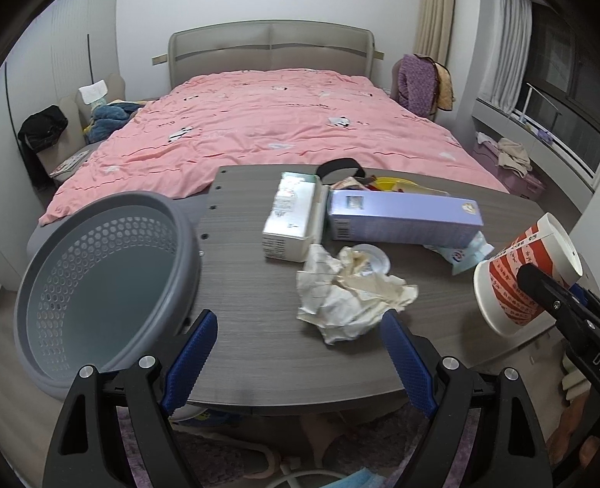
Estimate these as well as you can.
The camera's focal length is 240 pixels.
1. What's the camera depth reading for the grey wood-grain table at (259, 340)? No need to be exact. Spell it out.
Seven inches.
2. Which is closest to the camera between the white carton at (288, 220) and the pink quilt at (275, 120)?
The white carton.
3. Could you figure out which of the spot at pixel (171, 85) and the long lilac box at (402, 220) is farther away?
The spot at pixel (171, 85).
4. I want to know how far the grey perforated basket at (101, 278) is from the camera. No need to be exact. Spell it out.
Eleven inches.
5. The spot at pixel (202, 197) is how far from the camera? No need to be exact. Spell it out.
Nineteen inches.
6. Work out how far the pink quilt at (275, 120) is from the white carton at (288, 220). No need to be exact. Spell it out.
Twenty-seven inches.
